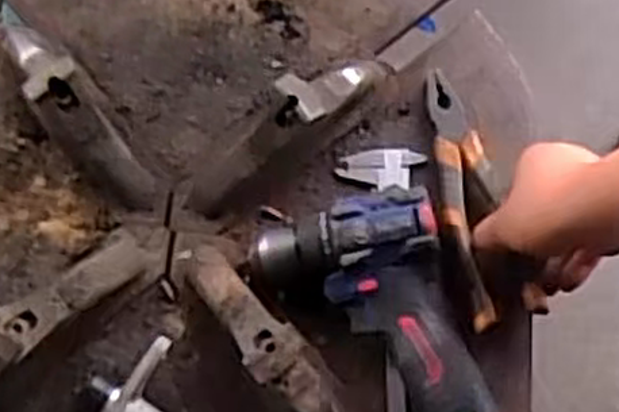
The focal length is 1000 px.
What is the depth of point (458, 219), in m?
0.716
